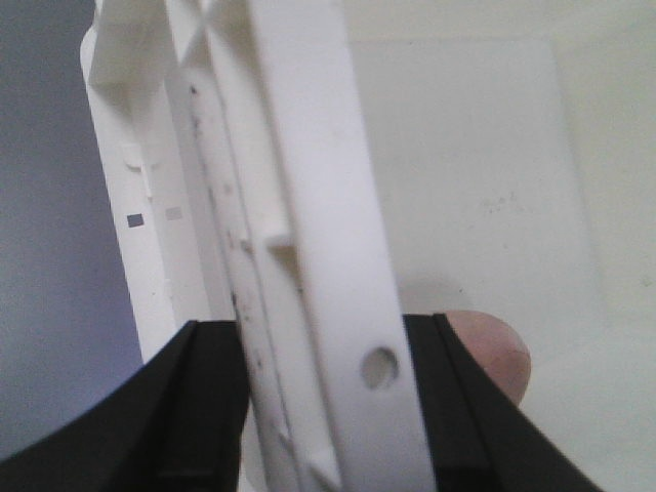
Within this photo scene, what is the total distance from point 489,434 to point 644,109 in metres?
0.404

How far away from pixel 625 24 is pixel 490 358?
0.279 meters

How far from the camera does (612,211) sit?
16.03 inches

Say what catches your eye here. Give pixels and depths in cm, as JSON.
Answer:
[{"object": "pinkish-brown round toy", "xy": [494, 354], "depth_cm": 27.4}]

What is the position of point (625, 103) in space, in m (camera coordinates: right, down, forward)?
(0.239, -0.093, 0.394)

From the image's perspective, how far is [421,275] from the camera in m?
0.342

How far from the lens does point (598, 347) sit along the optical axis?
15.53 inches

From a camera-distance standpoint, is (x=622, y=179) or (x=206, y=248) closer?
(x=206, y=248)

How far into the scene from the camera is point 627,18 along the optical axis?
1.225 feet

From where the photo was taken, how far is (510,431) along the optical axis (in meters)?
0.070

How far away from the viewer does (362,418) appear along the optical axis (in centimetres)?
6.2

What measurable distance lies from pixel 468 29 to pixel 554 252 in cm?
18.0

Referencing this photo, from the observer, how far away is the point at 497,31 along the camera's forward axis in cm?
37.5

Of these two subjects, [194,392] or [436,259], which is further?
[436,259]

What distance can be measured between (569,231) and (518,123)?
0.095 meters

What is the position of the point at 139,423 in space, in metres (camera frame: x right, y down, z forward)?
(-0.024, 0.028, 0.070)

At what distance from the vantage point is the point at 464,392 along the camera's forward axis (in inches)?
3.05

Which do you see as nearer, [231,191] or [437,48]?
[231,191]
